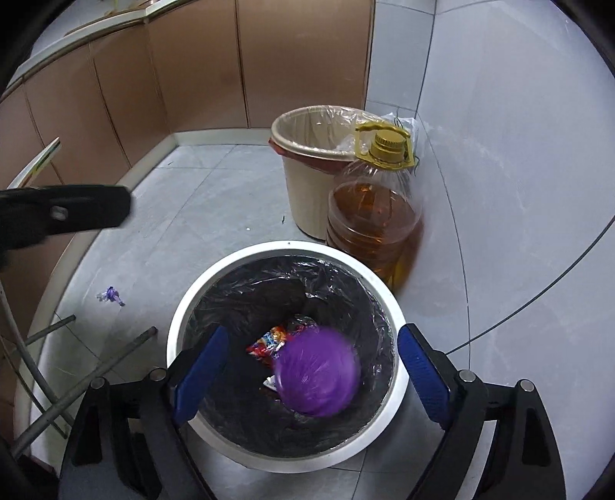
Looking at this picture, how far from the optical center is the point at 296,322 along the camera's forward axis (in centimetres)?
38.0

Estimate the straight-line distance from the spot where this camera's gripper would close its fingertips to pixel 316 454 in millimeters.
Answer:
136

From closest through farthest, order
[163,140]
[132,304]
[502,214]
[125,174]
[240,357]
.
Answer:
[502,214]
[240,357]
[132,304]
[125,174]
[163,140]

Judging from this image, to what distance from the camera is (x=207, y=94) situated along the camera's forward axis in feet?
2.382

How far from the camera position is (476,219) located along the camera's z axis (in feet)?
0.667

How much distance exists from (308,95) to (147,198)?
2.376 ft

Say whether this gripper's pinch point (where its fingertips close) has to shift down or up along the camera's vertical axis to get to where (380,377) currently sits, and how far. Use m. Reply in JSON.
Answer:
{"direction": "down", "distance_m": 0.084}

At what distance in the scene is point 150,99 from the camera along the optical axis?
68.1 cm

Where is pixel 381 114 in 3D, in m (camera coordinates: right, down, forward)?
(0.192, -0.413, 0.548)

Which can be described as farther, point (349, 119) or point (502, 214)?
point (349, 119)

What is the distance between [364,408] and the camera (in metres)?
0.209

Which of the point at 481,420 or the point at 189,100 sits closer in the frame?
the point at 481,420

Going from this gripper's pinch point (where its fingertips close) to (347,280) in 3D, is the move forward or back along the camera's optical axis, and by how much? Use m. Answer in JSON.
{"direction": "forward", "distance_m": 0.145}

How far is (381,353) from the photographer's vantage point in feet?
0.772

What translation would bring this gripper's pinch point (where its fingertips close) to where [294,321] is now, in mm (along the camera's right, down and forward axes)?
(-31, 60, 252)

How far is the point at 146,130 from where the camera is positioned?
2.451 feet

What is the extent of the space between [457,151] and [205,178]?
83.6 centimetres

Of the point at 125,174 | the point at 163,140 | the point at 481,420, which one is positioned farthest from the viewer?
the point at 163,140

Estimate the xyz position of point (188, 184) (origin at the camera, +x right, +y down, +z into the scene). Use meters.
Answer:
(-0.472, -0.298, 0.786)

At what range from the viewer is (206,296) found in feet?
0.832

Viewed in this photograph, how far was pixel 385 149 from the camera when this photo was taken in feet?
0.924

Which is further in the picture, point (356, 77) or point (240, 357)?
point (356, 77)

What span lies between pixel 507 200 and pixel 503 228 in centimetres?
2.5

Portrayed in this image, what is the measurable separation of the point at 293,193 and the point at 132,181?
31.93 inches

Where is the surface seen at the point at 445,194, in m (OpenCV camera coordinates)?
(0.196, -0.100, 0.301)

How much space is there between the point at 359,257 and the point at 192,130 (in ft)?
3.340

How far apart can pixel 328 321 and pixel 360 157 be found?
0.245 meters
